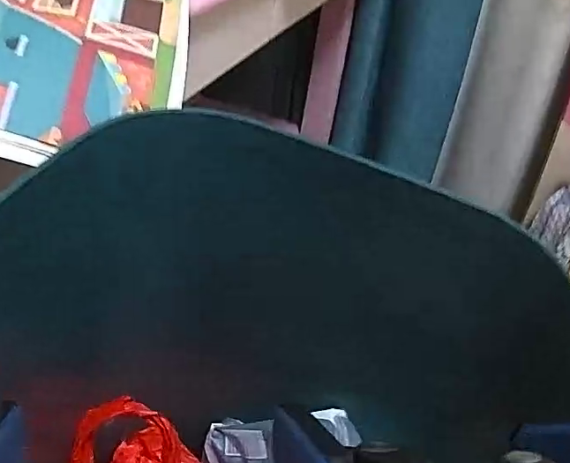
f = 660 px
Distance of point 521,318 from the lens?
Approximately 26.9 cm.
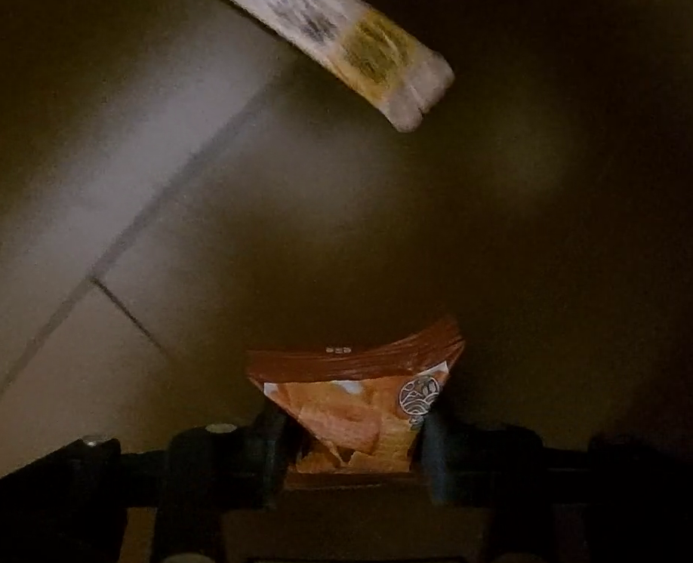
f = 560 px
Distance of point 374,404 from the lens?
Approximately 12.1 cm.
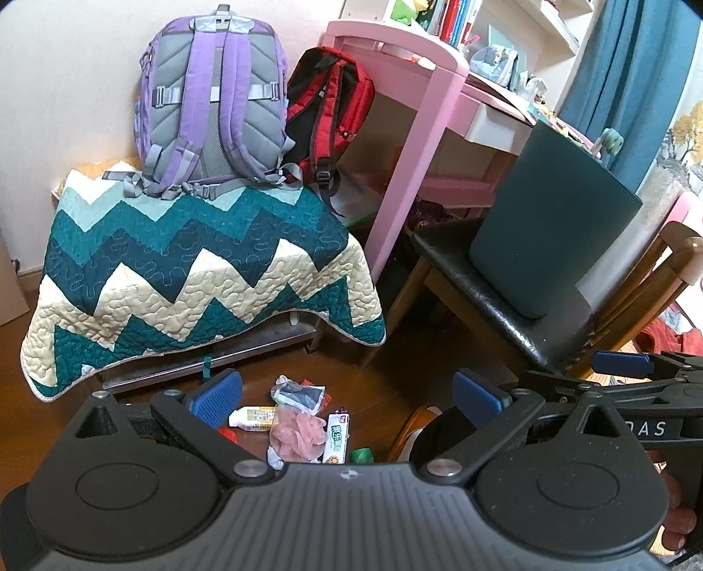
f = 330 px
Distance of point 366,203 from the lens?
Approximately 96.8 cm.
